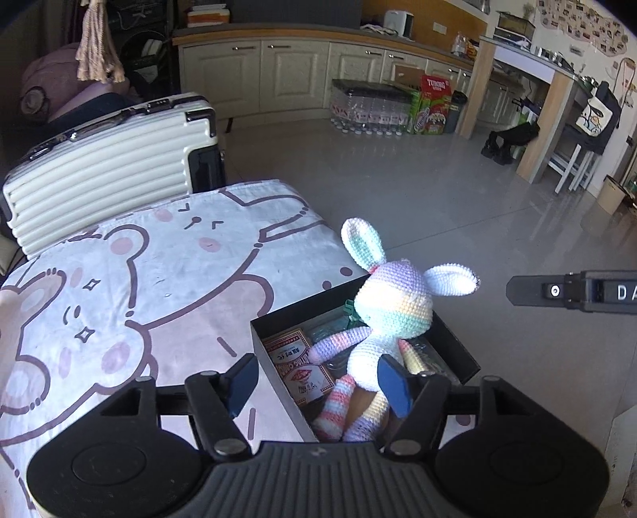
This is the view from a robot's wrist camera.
<question>Locate the pastel crochet bunny with one point. Answer 'none' if you can't see it.</question>
<answer>[394, 311]</answer>
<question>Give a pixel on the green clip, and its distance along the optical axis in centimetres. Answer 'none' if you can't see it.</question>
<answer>none</answer>
<question>Can the camera see the open black box right now? Answer yes or no.</question>
<answer>yes</answer>
